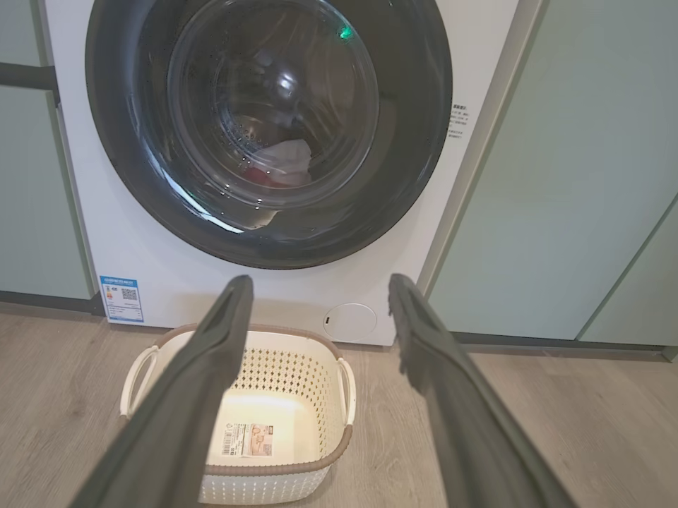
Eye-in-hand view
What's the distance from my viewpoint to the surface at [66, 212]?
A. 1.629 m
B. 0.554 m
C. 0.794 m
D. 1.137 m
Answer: B. 0.554 m
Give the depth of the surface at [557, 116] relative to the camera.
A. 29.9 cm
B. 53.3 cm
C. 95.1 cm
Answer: B. 53.3 cm
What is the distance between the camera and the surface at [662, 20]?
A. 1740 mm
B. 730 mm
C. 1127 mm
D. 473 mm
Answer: D. 473 mm
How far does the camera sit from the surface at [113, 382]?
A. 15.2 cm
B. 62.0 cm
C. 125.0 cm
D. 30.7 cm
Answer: B. 62.0 cm
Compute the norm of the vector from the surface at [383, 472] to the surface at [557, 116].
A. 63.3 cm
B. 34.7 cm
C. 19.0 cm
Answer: A. 63.3 cm
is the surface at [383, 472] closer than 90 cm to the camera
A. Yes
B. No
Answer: A. Yes
